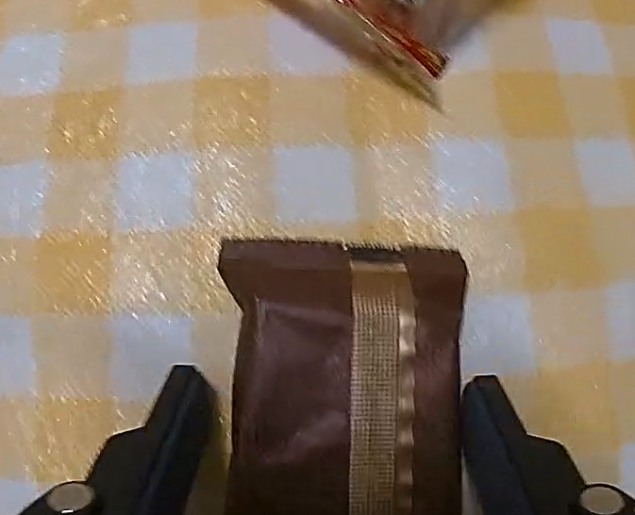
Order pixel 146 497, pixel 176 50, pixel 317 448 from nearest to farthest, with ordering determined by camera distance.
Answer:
pixel 146 497 → pixel 317 448 → pixel 176 50

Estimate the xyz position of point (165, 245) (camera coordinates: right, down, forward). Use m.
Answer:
(-0.035, -0.002, 0.134)

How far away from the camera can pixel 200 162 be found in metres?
0.139

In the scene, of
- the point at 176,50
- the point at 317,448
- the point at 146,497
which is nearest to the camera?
the point at 146,497

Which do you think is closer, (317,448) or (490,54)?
(317,448)

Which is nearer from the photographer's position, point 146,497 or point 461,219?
point 146,497

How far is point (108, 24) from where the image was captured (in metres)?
0.148

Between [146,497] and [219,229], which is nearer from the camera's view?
[146,497]

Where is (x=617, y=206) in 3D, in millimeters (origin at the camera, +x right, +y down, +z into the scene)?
(75, -12, 137)

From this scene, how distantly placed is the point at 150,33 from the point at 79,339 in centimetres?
8.0

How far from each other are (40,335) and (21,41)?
0.083 m

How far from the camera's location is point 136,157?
13.9 centimetres

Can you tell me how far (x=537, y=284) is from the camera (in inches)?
5.21

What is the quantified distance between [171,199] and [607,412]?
0.371 ft

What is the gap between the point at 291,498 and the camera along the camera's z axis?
103mm

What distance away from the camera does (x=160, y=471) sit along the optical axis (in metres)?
0.085

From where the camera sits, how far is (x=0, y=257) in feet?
0.440

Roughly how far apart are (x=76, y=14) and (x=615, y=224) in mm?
154

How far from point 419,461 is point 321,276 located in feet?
0.135

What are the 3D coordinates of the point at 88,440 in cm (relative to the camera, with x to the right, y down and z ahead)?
(-5.2, 4.2, 12.5)

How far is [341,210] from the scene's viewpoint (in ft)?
0.445

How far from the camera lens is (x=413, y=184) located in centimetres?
13.8

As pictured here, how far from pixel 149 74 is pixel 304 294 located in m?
0.072
